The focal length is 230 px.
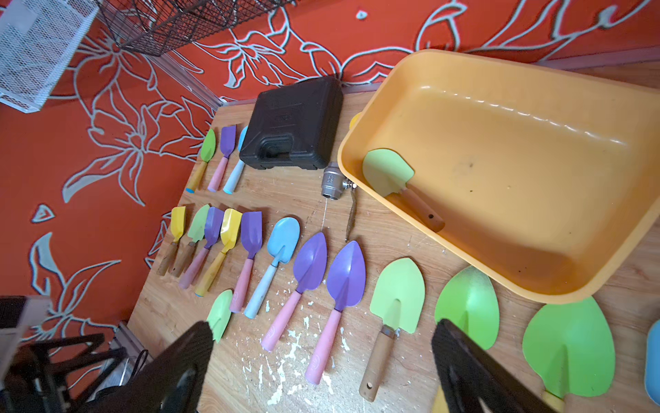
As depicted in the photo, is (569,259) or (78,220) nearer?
(569,259)

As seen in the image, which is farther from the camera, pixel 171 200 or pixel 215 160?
pixel 171 200

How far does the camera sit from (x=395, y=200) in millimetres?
399

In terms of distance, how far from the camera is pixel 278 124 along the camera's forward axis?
532 mm

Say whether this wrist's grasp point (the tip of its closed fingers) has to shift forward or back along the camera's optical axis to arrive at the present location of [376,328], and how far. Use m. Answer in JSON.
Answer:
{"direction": "forward", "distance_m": 0.268}

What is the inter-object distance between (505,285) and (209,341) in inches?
11.43

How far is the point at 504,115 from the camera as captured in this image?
14.32 inches

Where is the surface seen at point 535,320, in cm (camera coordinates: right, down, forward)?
(25.3, 13.2, 27.4)

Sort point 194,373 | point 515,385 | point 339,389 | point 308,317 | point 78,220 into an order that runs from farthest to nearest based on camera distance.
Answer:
point 78,220 → point 308,317 → point 339,389 → point 194,373 → point 515,385

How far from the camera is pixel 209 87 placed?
0.786 metres

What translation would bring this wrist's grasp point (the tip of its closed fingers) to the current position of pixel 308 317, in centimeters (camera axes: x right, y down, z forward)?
(-2.7, 14.5, 32.5)

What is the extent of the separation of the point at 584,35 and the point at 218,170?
2.544ft

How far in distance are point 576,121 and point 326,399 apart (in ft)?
1.706

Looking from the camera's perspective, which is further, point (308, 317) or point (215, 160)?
point (215, 160)

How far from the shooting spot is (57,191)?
22.31 inches

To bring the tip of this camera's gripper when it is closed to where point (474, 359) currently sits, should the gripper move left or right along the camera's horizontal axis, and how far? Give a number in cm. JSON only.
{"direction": "right", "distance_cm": 4.7}

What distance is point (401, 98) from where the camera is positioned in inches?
17.60

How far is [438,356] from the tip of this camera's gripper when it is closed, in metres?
0.048

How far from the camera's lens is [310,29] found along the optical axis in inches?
18.53

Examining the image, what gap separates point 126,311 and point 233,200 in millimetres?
492

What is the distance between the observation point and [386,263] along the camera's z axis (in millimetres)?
385

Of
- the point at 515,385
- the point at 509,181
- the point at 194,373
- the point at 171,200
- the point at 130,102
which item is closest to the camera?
the point at 515,385

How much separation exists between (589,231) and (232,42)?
0.737 metres

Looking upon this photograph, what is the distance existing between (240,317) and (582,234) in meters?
0.570

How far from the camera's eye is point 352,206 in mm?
437

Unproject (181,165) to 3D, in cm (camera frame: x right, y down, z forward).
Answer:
(-48.4, -11.5, 79.3)

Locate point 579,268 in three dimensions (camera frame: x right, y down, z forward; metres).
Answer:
(0.302, 0.073, 0.272)
